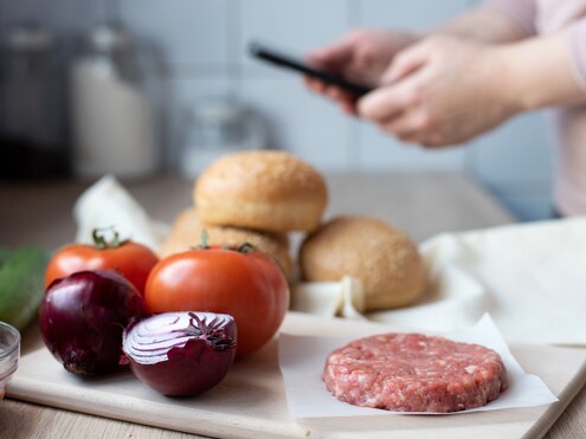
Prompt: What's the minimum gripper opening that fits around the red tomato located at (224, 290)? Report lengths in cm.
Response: 8.6

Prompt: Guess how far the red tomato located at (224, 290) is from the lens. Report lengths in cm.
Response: 85.6

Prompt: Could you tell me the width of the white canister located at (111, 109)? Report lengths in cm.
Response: 10.4

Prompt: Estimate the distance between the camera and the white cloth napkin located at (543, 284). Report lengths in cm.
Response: 106.6

